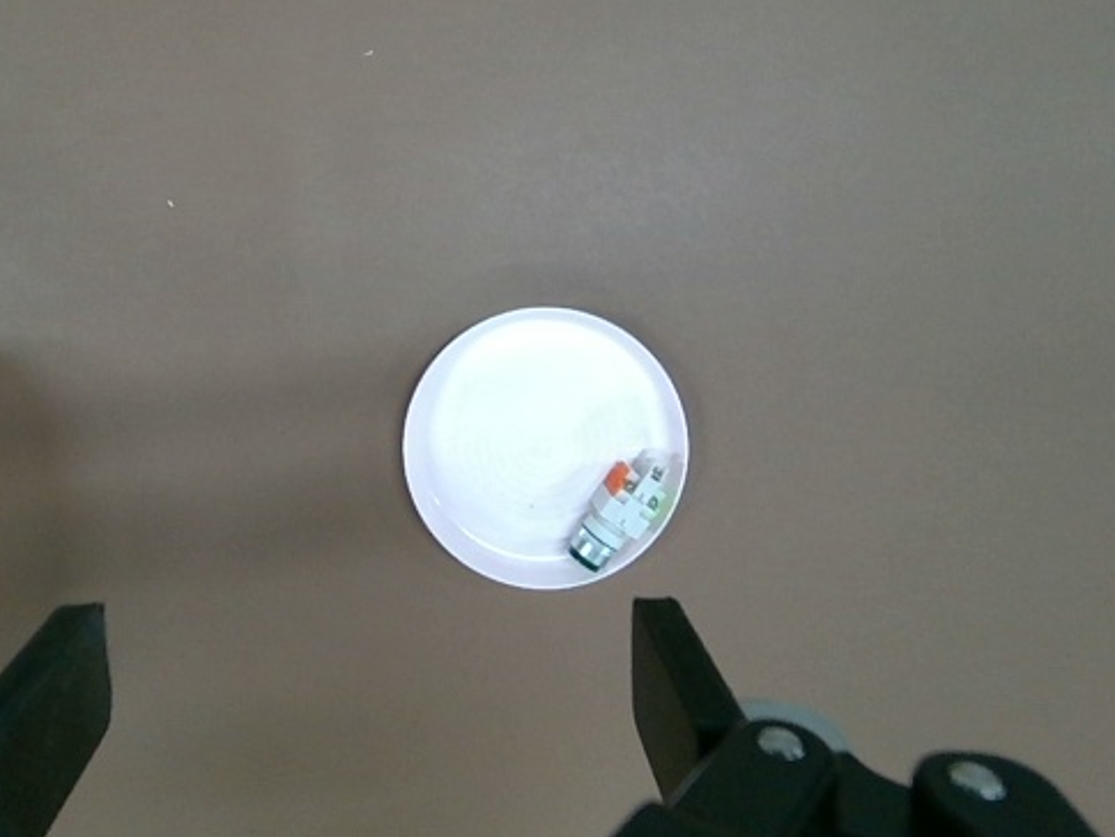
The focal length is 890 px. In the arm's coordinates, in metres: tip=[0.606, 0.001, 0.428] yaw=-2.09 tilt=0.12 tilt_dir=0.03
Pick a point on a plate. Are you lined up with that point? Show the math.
Plate: at (543, 398)
Going straight down, the gripper lands at: (448, 375)
Error right in the picture ≈ 0.063 m
Error up in the picture ≈ -0.017 m
Picture right, in the arm's axes = (cos(yaw), sin(yaw)) = (cos(-2.09), sin(-2.09)) = (-0.496, -0.868)
Picture up, in the arm's axes = (-sin(yaw), cos(yaw)) = (0.868, -0.496)
Move = error right × picture right + error up × picture up = 0.063 × (-0.496, -0.868) + (-0.017) × (0.868, -0.496) = (-0.046, -0.046) m
Goal = tip + move = (0.606, 0.001) + (-0.046, -0.046) = (0.560, -0.045) m
Length of the move = √((-0.046)² + (-0.046)²) = 0.065 m
Lined up (within 0.02 m)? 0.065 ≥ 0.02, so no
